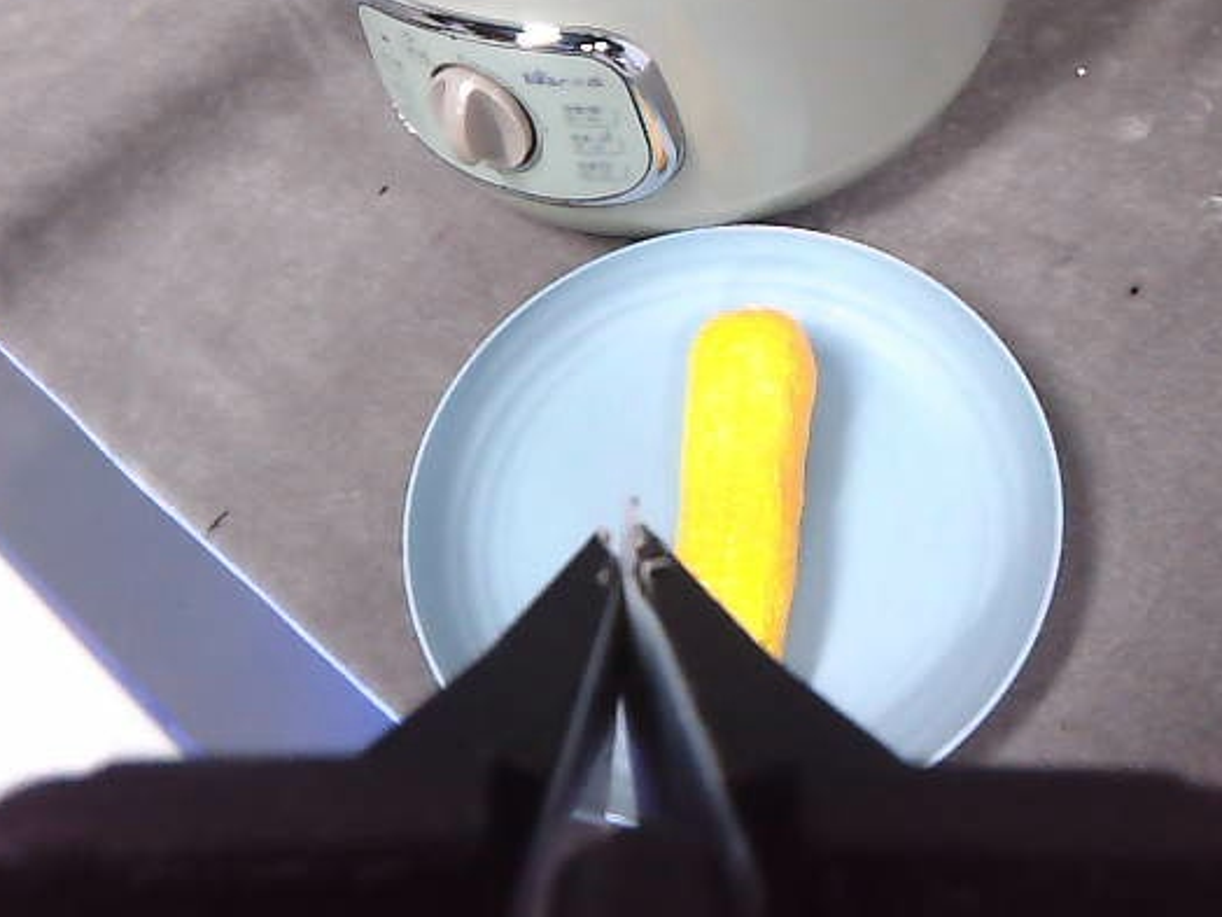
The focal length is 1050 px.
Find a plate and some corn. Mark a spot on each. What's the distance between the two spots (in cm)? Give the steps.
Plate: at (936, 484), depth ≈ 32.7 cm
Corn: at (754, 374), depth ≈ 32.5 cm
Gap in the image plane ≈ 6.6 cm
Depth gap = 32.7 - 32.5 = 0.2 cm
Total distance = sqrt(gap in the image plane^2 + depth gap^2) = sqrt(6.6^2 + 0.2^2) = 6.6 cm
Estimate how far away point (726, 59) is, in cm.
32.0
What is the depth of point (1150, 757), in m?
0.279
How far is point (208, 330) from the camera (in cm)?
43.6
